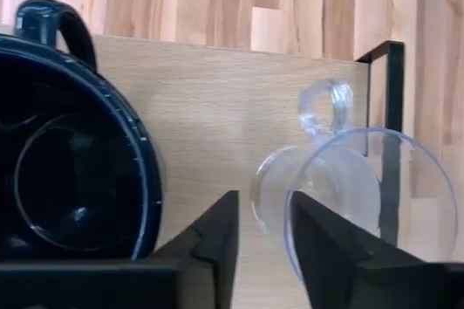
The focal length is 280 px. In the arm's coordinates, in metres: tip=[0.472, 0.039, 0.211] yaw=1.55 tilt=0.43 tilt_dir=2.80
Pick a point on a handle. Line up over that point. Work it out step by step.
Handle: at (333, 88)
Going straight down, the gripper lands at: (243, 191)
Gap right in the image ≈ 0.062 m
Gap up in the image ≈ 0.070 m
Image right, in the arm's axes = (cos(yaw), sin(yaw)) = (cos(1.55), sin(1.55)) = (0.021, 1.000)
Image up, in the arm's axes = (-sin(yaw), cos(yaw)) = (-1.000, 0.021)
Move = gap right × image right + gap up × image up = 0.062 × (0.021, 1.000) + 0.070 × (-1.000, 0.021) = (-0.069, 0.063) m
New position = tip + move = (0.472, 0.039) + (-0.069, 0.063) = (0.403, 0.102) m
Distance to move = √((-0.069)² + 0.063²) = 0.093 m
Lined up before the move (within 0.02 m)? 0.093 ≥ 0.02, so no
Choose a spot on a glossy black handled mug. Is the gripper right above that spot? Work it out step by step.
Glossy black handled mug: at (62, 192)
Going straight down, the gripper lands at: (243, 191)
Gap right in the image ≈ -0.110 m
Gap up in the image ≈ 0.001 m
Image right, in the arm's axes = (cos(yaw), sin(yaw)) = (cos(1.55), sin(1.55)) = (0.021, 1.000)
Image up, in the arm's axes = (-sin(yaw), cos(yaw)) = (-1.000, 0.021)
Move = gap right × image right + gap up × image up = -0.110 × (0.021, 1.000) + 0.001 × (-1.000, 0.021) = (-0.003, -0.110) m
New position = tip + move = (0.472, 0.039) + (-0.003, -0.110) = (0.469, -0.071) m
Distance to move = √((-0.003)² + (-0.110)²) = 0.110 m
Lined up (within 0.02 m)? 0.110 ≥ 0.02, so no
